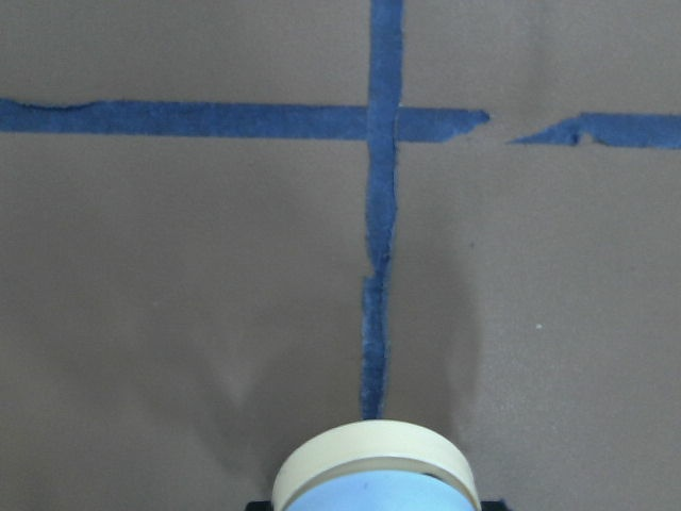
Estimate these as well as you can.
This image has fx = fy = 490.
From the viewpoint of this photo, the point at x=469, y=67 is 14.9 cm away.
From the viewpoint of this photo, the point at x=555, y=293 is 16.3 cm away.
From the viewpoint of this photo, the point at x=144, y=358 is 16.6 cm away.
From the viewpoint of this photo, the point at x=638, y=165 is 15.5 cm away.
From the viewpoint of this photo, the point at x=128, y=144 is 15.3 cm away.
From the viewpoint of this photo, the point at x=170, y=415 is 17.0 cm away.
